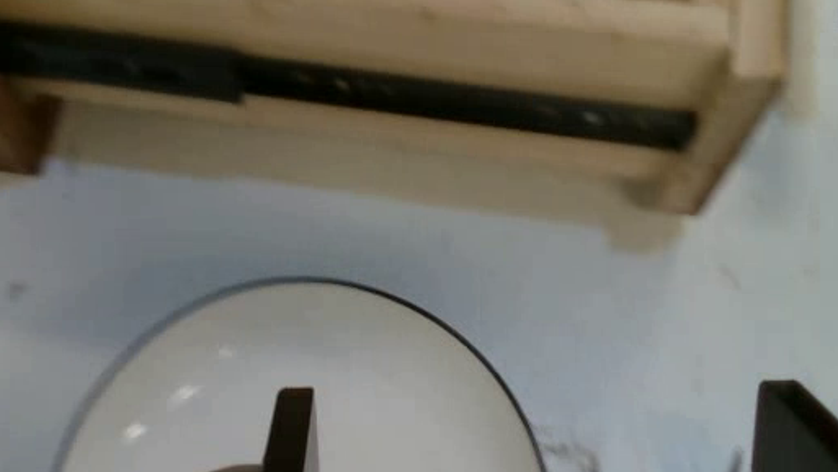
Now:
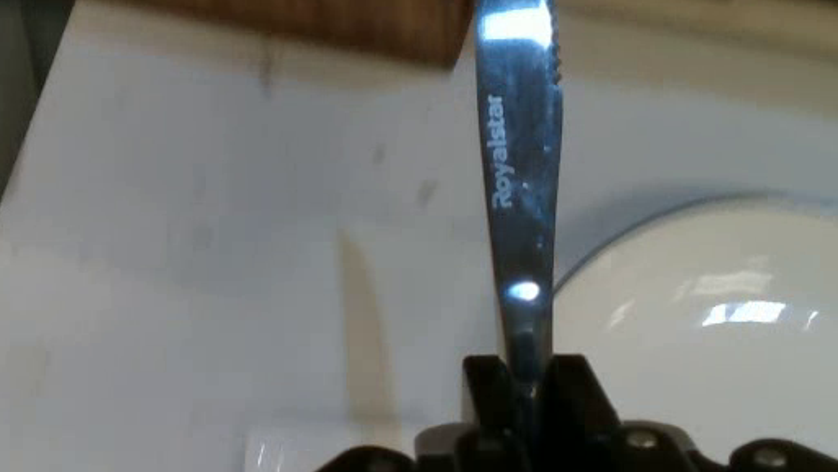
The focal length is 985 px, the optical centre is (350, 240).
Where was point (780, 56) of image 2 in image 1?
[330, 138]
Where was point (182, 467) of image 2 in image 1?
out of view
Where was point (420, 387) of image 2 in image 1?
out of view
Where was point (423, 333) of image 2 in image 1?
[9, 433]
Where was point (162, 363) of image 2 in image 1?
out of view
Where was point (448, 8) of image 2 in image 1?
[3, 124]
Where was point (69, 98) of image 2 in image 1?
out of view
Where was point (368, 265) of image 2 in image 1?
out of view
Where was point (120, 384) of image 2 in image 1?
out of view
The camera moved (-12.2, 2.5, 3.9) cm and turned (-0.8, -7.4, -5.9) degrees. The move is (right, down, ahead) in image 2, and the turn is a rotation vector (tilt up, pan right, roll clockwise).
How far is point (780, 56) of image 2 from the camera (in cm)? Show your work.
Same point in image 1: (330, 138)
Lens distortion: small
Corrected for the turn = (330, 138) rotated by (0.8, 7.4, 5.9) degrees = (469, 128)
Shift in x = 469 − 780 = -311 px
Pixels from centre = 469 − 350 = 119 px
Depth = (focal length × move right − pixels from centre × move ahead) ÷ shift = (985 × (-12.2) − 119 × 3.9) ÷ (-311) = (-12017 − 464.1) ÷ (-311) = -12481.1 ÷ (-311) = 40.1 cm
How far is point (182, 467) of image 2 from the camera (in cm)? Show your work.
Same point in image 1: out of view, so can't triangulate
Estimated depth ≈ 37.9 cm
